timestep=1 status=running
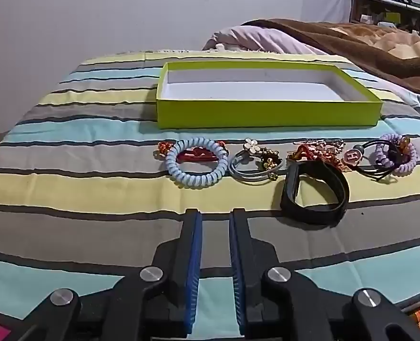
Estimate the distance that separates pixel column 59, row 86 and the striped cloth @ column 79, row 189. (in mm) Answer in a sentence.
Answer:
I'd say 286 millimetres.
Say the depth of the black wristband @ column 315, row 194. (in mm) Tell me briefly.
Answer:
Roughly 236 millimetres.
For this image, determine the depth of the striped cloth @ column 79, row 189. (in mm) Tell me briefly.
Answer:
Roughly 236 millimetres from the viewpoint.
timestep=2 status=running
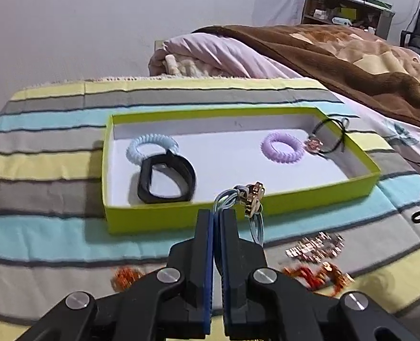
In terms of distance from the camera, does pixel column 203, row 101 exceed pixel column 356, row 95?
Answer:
No.
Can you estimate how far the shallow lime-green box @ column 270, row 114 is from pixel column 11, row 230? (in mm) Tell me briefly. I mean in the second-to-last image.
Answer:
Best guess: 280 millimetres.
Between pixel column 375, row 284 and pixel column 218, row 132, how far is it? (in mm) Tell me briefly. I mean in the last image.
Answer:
Estimated: 256 millimetres.
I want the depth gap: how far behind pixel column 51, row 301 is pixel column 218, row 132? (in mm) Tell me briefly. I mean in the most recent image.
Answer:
Just about 195 millimetres.
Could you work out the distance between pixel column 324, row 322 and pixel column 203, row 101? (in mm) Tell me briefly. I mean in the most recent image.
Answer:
407 millimetres or so.
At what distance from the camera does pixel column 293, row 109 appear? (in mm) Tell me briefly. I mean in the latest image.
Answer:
Somewhere near 386 millimetres.
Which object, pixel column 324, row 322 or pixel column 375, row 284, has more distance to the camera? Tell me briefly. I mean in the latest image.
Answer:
Pixel column 375, row 284.
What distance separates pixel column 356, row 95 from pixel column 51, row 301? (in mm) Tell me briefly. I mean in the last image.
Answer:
Estimated: 751 millimetres.
